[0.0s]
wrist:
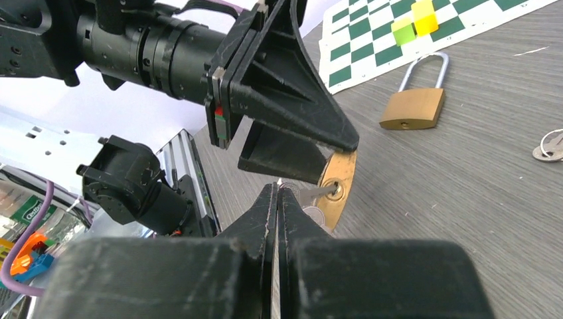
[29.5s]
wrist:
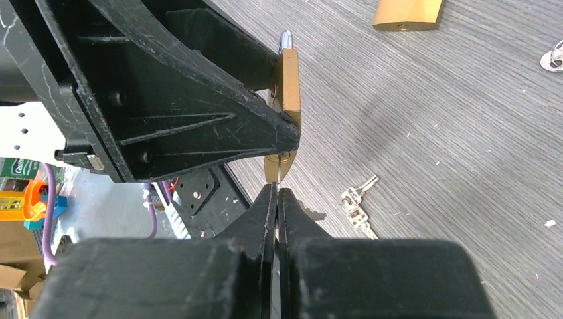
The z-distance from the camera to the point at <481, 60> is 0.23 m.
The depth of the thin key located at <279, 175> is 0.17 m.
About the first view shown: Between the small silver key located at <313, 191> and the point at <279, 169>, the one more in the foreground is the small silver key located at <313, 191>.
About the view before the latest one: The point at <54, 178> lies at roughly 0.33 m from the camera.
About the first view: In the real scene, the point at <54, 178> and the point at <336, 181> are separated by 0.33 m, point to point.
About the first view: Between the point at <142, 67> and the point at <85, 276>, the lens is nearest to the point at <85, 276>.
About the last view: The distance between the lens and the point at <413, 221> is 0.25 m.
